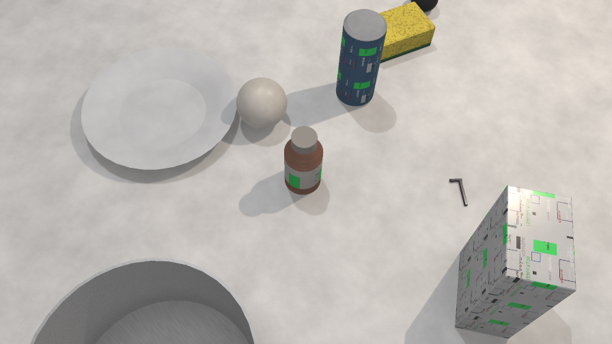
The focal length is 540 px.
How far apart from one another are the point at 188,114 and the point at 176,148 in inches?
2.30

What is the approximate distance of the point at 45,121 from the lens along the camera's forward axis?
721 mm

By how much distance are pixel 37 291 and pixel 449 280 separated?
1.534 feet

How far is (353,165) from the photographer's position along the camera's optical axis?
2.287 ft

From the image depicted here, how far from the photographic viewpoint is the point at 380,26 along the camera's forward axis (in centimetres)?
64.1

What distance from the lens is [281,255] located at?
631 mm

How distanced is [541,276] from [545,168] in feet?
0.951

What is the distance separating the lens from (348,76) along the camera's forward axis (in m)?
0.696

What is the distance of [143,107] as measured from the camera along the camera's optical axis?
73.2cm

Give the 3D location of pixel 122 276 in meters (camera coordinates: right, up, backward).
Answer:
(-0.176, -0.100, -0.516)

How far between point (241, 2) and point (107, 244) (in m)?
0.434

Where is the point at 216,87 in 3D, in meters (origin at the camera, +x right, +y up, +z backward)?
(-0.123, 0.116, -0.741)

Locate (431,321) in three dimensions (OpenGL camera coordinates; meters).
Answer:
(0.139, -0.165, -0.595)

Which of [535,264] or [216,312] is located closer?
[535,264]

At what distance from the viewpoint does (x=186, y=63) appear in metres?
0.761

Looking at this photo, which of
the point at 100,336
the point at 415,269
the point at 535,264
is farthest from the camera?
the point at 415,269

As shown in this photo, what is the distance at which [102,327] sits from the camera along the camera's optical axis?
566 mm

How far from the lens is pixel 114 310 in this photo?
56.1 centimetres

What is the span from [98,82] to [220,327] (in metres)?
0.378

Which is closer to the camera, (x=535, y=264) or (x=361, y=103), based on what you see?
(x=535, y=264)

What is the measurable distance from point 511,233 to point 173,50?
0.523 metres

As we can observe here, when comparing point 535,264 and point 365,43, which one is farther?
point 365,43

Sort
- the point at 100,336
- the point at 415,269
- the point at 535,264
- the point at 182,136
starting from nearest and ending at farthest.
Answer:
1. the point at 535,264
2. the point at 100,336
3. the point at 415,269
4. the point at 182,136
